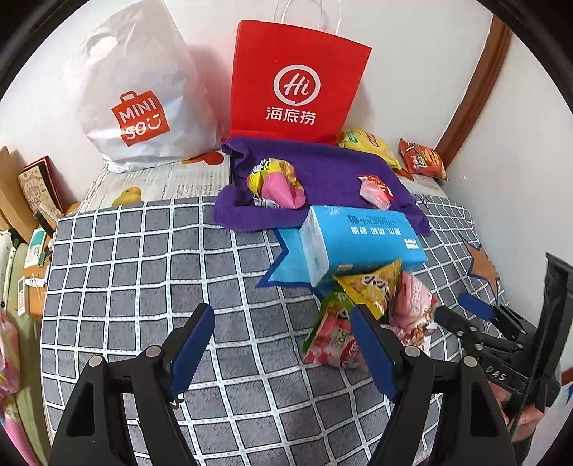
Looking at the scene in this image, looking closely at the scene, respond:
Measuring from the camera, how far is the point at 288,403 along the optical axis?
173mm

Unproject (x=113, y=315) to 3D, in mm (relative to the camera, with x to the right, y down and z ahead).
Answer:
(-191, 76, 188)

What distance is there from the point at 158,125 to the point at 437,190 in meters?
0.693

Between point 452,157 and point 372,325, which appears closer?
point 372,325

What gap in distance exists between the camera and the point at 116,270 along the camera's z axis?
22.0 cm

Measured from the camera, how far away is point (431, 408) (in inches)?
7.07

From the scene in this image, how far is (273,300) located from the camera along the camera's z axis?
0.791ft

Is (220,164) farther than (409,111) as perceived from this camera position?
No

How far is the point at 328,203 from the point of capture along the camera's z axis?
350mm

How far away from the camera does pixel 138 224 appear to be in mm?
257

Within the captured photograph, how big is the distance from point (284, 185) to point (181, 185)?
181 millimetres

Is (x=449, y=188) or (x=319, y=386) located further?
(x=449, y=188)

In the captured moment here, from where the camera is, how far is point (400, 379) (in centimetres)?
6.0

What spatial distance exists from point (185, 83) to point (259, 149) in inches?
7.72

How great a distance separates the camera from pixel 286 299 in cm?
24.5

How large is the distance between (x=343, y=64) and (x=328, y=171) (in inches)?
8.58

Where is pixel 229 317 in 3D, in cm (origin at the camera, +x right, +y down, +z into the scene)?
(-5.5, 7.2, 22.2)

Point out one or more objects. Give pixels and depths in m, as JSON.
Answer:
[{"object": "grey checked cover", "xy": [143, 272], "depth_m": 0.228}]
